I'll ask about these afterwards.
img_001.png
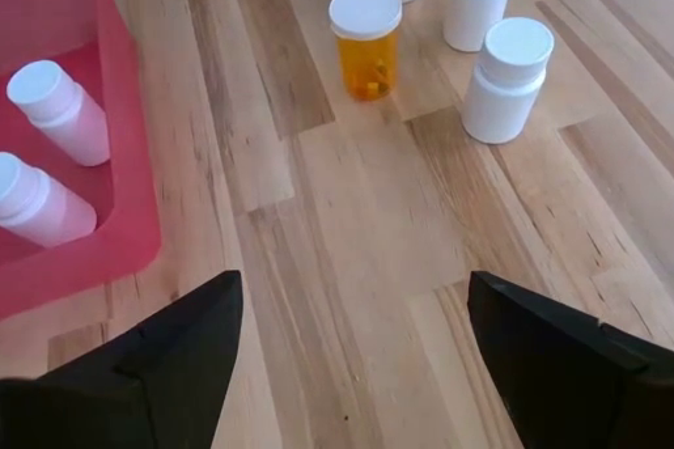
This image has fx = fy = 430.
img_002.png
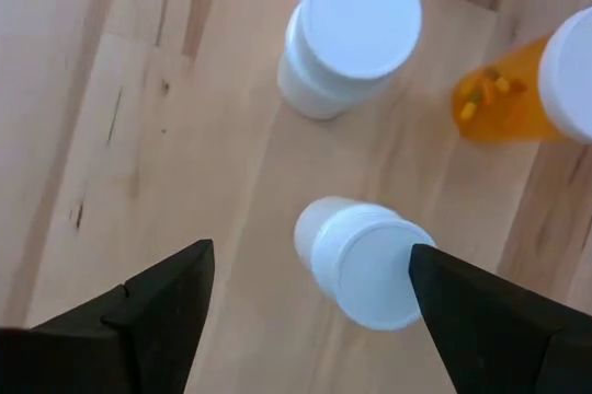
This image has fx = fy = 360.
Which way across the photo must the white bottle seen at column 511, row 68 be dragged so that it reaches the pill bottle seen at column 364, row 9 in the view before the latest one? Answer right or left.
left
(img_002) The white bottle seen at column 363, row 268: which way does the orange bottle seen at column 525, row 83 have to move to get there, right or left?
left
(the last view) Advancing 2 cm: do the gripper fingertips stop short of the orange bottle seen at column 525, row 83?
yes
